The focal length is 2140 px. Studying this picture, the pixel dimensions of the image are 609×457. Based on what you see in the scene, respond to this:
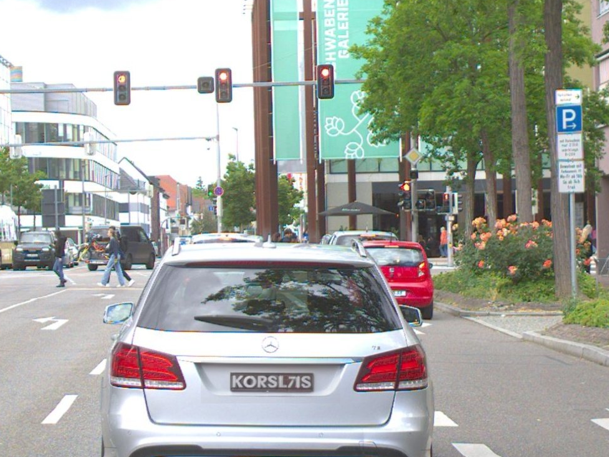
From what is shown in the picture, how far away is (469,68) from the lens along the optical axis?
58889 mm

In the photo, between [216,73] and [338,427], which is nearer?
[338,427]

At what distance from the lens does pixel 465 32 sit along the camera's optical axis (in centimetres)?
5219

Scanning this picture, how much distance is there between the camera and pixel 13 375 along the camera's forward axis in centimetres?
2311

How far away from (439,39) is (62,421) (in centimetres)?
3600

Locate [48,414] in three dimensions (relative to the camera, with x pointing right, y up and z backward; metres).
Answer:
(-2.16, -1.56, -17.98)

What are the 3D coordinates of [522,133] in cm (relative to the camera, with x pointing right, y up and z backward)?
(520, 224, -5120)

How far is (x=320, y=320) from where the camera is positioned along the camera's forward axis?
11.1 metres

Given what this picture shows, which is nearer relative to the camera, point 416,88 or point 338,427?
point 338,427

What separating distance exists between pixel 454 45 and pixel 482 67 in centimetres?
930

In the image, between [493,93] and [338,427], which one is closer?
[338,427]

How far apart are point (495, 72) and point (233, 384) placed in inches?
1685

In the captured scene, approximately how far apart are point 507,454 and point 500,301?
27224mm

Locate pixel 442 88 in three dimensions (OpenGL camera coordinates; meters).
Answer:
(3.49, 3.51, -53.89)

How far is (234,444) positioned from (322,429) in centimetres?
46

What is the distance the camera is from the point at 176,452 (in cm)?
1070

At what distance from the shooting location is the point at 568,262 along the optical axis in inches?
1718

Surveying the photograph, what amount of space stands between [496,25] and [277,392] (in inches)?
1688

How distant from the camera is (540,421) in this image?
59.3 ft

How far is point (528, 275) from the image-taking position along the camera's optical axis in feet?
145

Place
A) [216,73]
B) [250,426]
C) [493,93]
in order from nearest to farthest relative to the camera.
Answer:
1. [250,426]
2. [493,93]
3. [216,73]

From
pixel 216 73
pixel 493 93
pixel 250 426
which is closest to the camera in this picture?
pixel 250 426

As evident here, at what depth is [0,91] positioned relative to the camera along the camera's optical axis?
2538 inches
